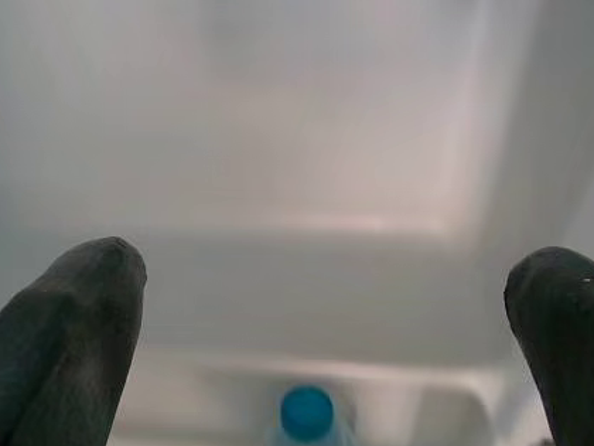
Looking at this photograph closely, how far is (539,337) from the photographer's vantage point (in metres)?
0.09

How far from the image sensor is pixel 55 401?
63 mm

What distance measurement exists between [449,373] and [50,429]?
0.607ft

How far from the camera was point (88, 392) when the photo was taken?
0.07 m

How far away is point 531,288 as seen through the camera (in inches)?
3.61

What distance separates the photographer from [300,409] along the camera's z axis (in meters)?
0.33

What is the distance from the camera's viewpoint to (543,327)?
0.09m

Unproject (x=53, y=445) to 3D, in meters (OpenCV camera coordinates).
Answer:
(-0.028, 0.025, 0.064)

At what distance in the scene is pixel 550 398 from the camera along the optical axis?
87 millimetres

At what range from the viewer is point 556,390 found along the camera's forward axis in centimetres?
8.5

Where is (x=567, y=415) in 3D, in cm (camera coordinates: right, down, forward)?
(3.8, 2.7, 8.1)

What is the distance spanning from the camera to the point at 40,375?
0.200 ft

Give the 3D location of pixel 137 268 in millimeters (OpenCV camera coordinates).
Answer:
(-27, 8, 97)
